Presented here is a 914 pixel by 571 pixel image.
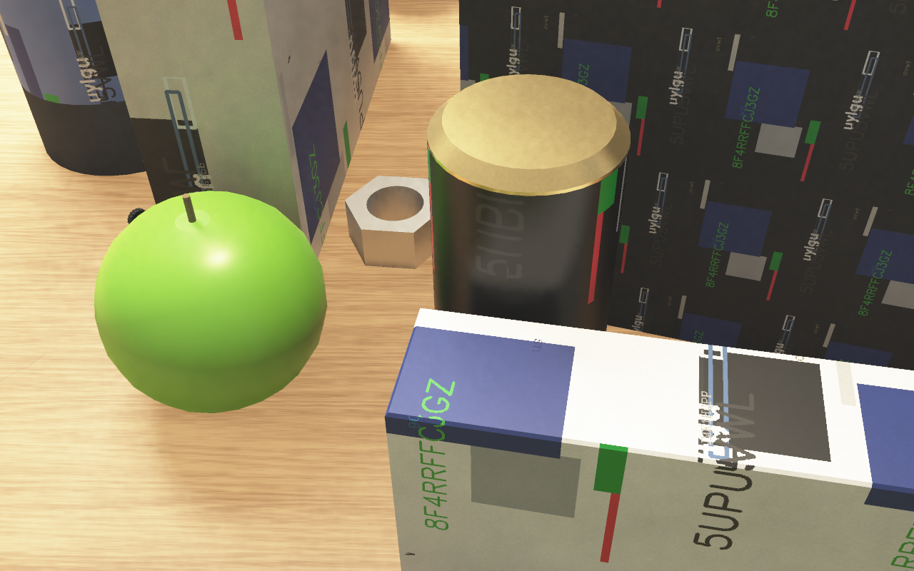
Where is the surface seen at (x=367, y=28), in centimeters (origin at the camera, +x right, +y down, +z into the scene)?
(-4.6, -13.3, 48.0)

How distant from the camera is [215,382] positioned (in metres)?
0.304

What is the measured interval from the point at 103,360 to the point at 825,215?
0.890 ft

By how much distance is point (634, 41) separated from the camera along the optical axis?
28.9 cm

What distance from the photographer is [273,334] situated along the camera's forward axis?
0.305 metres

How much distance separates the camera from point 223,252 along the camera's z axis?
0.300 m

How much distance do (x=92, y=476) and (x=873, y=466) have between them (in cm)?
24.9

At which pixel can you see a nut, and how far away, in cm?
(388, 235), 38.8 cm

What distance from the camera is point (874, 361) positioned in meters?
0.343

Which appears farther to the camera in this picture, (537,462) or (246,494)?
(246,494)

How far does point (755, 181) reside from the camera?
1.012ft

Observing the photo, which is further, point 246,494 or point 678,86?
point 246,494

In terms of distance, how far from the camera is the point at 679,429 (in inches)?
8.61

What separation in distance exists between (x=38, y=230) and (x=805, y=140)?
32.8 cm

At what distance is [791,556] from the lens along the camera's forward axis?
0.753 ft

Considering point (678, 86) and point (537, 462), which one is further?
point (678, 86)

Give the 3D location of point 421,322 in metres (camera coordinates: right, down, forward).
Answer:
(-0.009, 0.010, 0.247)

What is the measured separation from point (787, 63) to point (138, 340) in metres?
0.219
